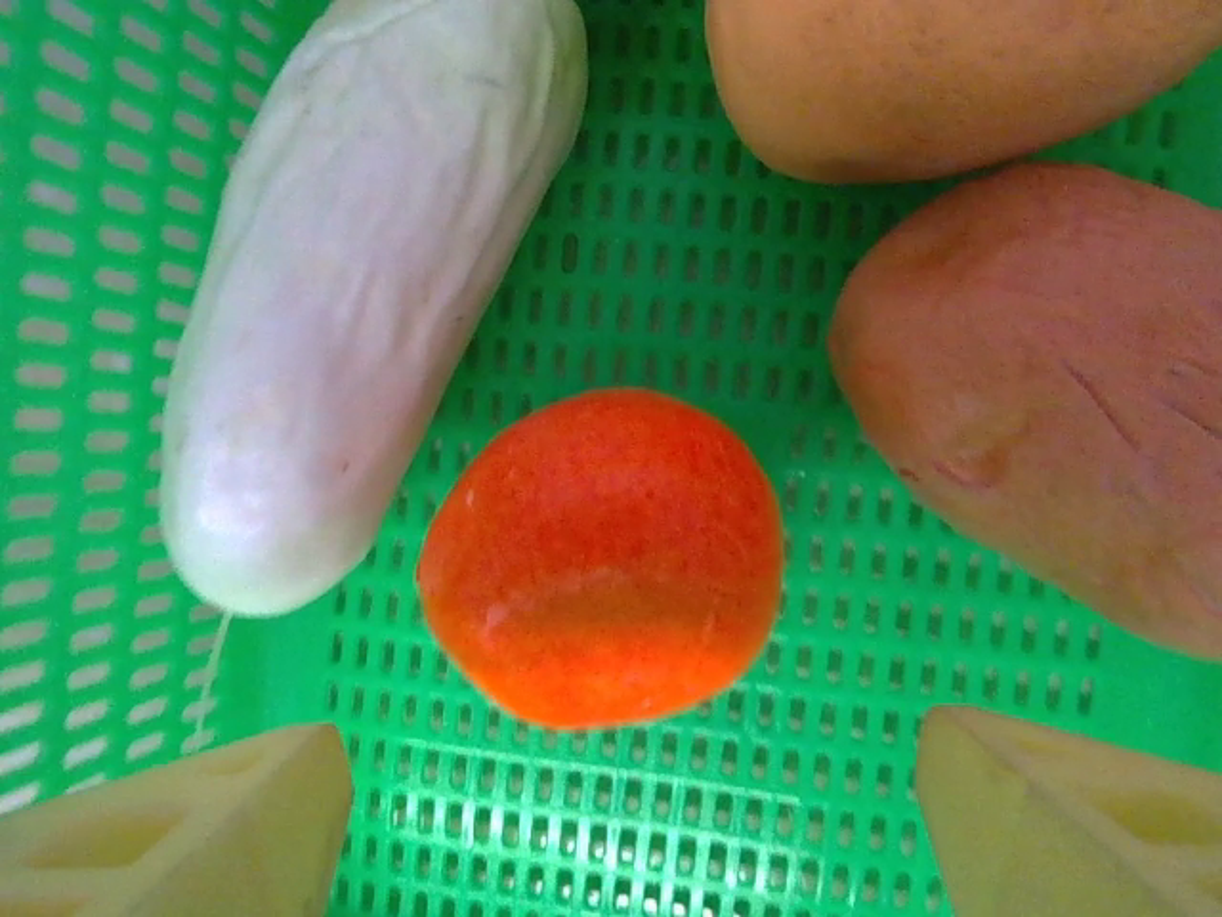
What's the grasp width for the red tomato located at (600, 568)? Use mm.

58

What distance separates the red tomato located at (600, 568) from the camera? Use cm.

11.0

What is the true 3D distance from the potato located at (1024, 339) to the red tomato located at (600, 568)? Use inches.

2.8

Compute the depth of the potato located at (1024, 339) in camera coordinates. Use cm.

10.7

